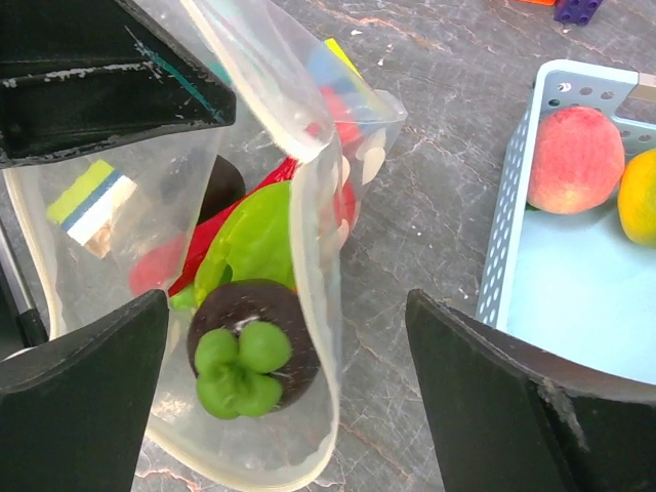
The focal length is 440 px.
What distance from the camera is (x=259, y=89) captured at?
141 millimetres

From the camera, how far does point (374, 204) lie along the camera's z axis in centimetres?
37.4

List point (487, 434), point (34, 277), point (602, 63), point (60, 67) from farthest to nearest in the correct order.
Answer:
point (602, 63) > point (34, 277) > point (60, 67) > point (487, 434)

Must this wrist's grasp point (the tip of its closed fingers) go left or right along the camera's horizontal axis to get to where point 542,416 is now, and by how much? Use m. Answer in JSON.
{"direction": "right", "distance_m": 0.048}

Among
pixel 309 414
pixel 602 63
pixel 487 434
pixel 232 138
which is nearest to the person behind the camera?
pixel 487 434

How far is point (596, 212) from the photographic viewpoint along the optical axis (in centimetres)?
37.1

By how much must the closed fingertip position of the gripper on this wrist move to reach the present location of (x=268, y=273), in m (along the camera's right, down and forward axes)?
(-0.018, -0.003, 0.084)

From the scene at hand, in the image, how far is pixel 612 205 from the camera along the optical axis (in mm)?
373

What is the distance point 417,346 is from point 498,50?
40.0 cm

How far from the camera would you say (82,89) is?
12.7cm

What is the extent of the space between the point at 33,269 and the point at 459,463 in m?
0.363

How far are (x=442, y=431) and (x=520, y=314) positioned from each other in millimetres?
246

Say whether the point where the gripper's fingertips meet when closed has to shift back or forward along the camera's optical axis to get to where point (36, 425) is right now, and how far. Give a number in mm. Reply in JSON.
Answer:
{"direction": "back", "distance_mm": 80}

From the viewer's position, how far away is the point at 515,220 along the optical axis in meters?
0.276

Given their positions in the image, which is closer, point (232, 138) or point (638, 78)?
point (638, 78)

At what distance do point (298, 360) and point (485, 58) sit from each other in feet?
1.219

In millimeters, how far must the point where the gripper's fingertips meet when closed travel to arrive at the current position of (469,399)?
69

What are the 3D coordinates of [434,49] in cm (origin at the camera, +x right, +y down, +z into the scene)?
(10.3, -19.2, 44.3)

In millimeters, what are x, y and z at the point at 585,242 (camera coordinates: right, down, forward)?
(200, -3, 361)

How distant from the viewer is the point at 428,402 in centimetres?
12.8

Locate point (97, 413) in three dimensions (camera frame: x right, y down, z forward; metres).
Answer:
(-0.050, 0.036, 0.091)

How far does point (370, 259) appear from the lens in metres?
0.355

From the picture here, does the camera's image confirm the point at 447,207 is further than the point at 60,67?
Yes

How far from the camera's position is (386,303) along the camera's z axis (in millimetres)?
341

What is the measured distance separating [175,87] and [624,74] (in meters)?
0.319

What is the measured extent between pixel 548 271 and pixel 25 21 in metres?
0.354

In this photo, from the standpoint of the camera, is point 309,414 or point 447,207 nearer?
point 309,414
